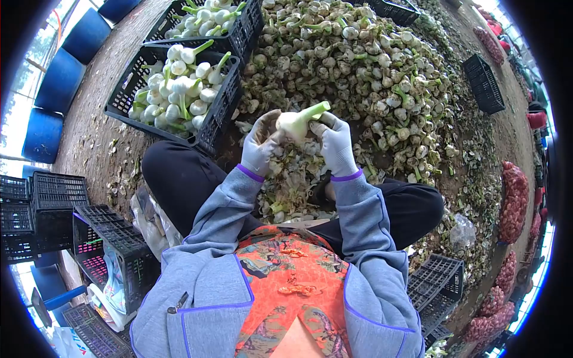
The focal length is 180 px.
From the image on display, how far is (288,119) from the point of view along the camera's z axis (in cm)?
34.5

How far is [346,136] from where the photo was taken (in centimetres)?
32.8

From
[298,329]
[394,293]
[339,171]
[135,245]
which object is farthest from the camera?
[135,245]

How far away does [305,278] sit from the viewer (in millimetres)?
233

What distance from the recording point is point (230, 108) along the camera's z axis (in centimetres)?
65.4

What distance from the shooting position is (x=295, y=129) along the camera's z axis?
1.137ft

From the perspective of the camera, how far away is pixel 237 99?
680 mm

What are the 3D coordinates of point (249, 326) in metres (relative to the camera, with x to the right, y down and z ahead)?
(-0.032, 0.158, 0.148)

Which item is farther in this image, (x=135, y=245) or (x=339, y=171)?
(x=135, y=245)

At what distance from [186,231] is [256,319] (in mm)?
307

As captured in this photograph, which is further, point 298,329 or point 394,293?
point 394,293

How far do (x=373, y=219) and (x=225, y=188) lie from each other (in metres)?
0.30

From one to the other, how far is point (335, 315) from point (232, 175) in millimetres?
297

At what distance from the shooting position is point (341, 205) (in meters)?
0.36

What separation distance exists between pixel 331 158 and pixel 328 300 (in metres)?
0.24

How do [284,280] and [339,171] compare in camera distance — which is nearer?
[284,280]

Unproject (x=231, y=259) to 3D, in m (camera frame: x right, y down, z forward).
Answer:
(-0.071, 0.122, 0.253)

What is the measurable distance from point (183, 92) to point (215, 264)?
1.531 feet

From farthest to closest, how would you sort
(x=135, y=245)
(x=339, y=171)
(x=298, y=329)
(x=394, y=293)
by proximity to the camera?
1. (x=135, y=245)
2. (x=339, y=171)
3. (x=394, y=293)
4. (x=298, y=329)

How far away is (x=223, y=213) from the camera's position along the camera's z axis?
352 mm

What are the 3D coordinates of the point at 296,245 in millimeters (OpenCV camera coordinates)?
(33, 126, 331)

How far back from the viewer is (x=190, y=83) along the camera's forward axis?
16.94 inches

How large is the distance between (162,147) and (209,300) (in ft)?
1.05
